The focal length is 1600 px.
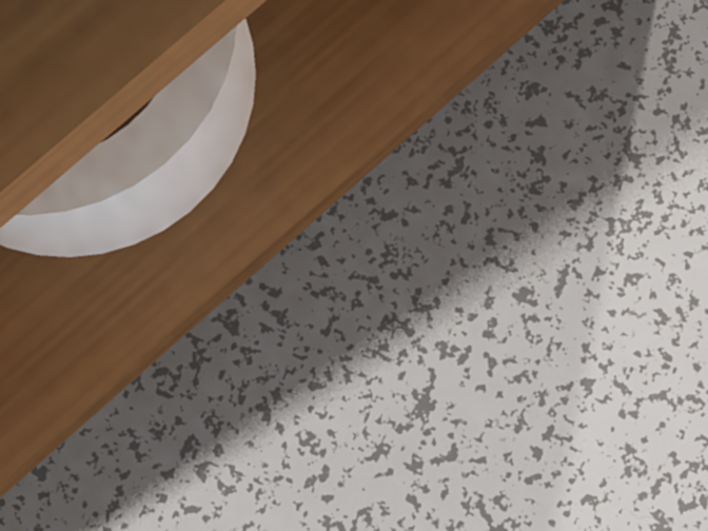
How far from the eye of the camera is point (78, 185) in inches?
15.78

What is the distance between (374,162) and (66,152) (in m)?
0.183

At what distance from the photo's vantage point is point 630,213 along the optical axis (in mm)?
458

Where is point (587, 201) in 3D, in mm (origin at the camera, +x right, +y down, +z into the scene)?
(67, -18, 459)

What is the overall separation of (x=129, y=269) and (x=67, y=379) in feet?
0.114

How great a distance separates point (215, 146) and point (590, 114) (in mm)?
113

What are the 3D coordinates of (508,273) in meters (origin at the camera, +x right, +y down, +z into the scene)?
(0.044, 0.002, 0.455)

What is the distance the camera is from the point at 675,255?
0.455 meters

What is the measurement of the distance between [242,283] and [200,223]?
0.074 feet

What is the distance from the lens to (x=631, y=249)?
45.5 cm

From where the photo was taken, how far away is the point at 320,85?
455 millimetres

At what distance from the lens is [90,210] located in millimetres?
404

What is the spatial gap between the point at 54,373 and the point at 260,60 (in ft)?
0.347

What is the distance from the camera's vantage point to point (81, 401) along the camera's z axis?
1.437 feet

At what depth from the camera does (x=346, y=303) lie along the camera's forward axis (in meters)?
0.455

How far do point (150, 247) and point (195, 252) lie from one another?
0.013m

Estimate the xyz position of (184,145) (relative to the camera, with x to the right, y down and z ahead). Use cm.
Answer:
(-4.3, -3.0, 40.3)

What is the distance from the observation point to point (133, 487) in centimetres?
44.6
